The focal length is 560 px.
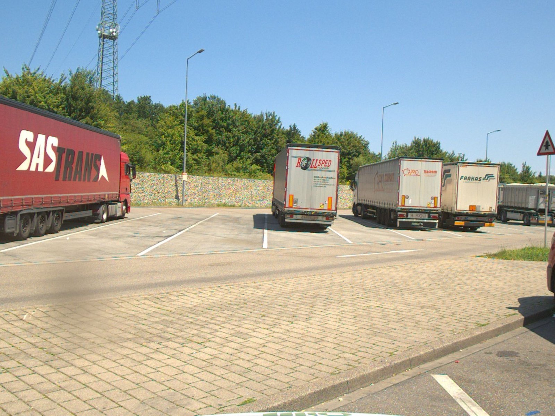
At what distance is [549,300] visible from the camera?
28.7 feet

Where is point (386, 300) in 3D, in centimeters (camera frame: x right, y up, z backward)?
(164, -132, -840)

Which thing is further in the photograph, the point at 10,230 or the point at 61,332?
the point at 10,230

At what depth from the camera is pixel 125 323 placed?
20.6 ft

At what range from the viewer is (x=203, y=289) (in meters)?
8.53

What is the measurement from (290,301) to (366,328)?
1662 mm

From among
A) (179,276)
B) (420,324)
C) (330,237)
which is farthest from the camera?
(330,237)

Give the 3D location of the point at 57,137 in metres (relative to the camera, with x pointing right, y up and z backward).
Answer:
(-7.71, 2.36, -19.64)

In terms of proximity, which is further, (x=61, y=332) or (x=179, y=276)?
(x=179, y=276)

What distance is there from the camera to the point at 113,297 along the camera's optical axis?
27.3ft

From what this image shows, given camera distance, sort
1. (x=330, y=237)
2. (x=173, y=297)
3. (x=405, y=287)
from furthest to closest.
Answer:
(x=330, y=237)
(x=405, y=287)
(x=173, y=297)

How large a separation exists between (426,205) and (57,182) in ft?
67.3

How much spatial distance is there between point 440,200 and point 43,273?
991 inches

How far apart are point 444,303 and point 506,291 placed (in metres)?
1.82

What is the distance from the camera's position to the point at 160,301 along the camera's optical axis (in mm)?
7639

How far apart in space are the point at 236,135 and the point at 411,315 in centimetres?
5105

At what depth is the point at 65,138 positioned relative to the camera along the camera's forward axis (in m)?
20.4

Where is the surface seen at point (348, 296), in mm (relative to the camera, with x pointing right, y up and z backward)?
(1070, -1273, -8469)

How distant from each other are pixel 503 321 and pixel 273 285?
358 centimetres

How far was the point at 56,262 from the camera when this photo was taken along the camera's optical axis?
13.5 m

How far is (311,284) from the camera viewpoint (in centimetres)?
957

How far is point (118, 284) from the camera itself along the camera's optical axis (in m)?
9.86

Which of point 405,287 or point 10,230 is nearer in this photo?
point 405,287
